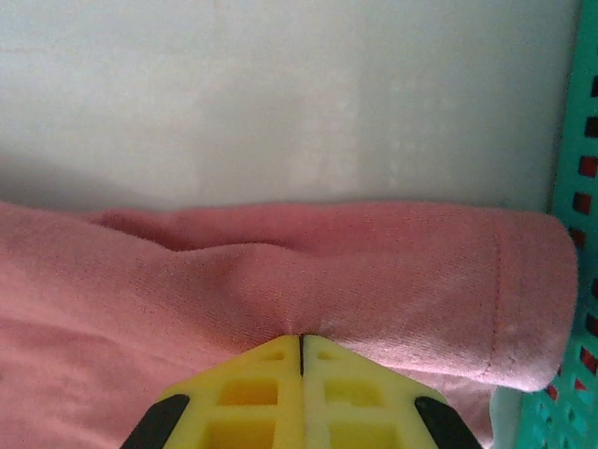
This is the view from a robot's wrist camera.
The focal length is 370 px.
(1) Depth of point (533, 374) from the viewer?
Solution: Around 10.1 centimeters.
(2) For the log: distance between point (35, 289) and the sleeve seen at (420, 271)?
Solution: It's about 10.3 centimeters.
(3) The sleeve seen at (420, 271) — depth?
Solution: 9.9 centimeters.
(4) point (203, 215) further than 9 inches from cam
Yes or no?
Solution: no
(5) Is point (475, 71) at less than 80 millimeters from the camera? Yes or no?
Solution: no
